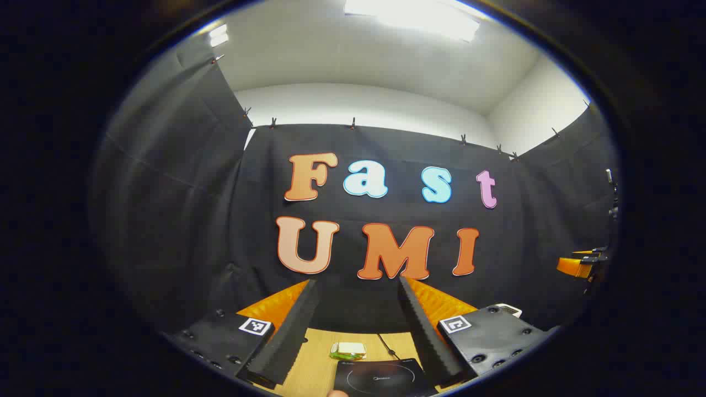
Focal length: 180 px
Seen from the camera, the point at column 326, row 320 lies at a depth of 66.0 cm.
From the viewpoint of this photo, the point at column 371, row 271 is 73.0 cm away.
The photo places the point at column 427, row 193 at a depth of 86.3 cm.
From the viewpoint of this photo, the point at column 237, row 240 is 72.0 cm away.
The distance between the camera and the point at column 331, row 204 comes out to 83.9 cm.
